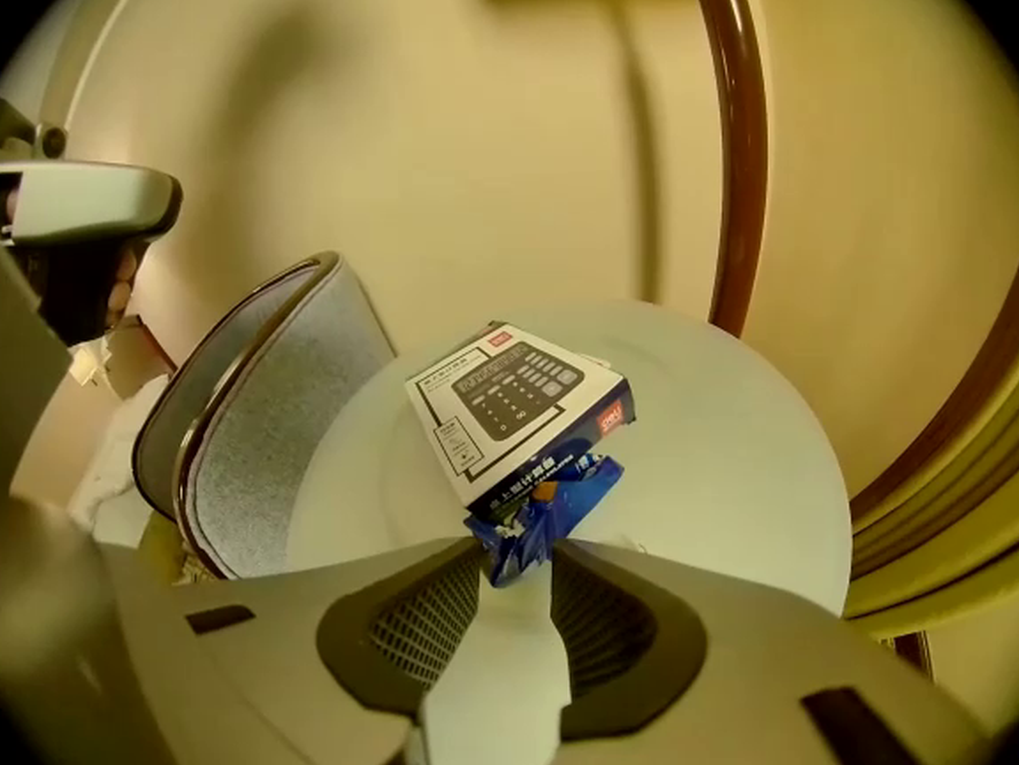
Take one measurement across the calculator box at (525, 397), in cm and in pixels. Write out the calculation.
Real size ≈ 12.4 cm
Opposite edges: (437, 456), (586, 357)
Apparent size = sqrt((586 - 437)^2 + (456 - 357)^2) = 179 px
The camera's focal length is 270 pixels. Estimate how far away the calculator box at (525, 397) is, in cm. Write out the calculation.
Depth = focal length * real size / apparent size = 270 * 12.4 / 179 = 18.7 cm
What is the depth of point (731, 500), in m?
0.144
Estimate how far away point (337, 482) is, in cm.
22.9
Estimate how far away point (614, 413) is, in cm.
16.1
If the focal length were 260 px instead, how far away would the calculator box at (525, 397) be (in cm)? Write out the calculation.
Depth = focal length * real size / apparent size = 260 * 12.4 / 179 = 18.0 cm
